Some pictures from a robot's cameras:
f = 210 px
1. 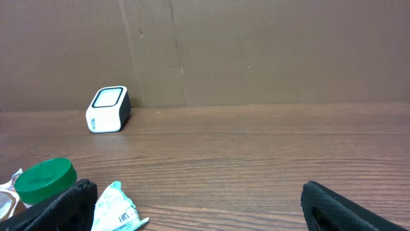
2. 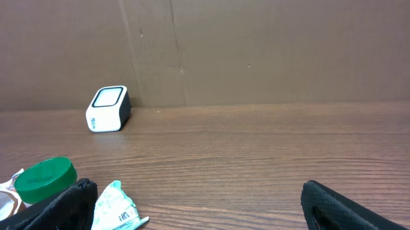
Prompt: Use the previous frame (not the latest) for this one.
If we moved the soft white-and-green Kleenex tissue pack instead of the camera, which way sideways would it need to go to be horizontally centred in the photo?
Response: Right

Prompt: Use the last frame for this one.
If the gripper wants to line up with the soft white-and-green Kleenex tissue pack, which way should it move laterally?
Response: Left

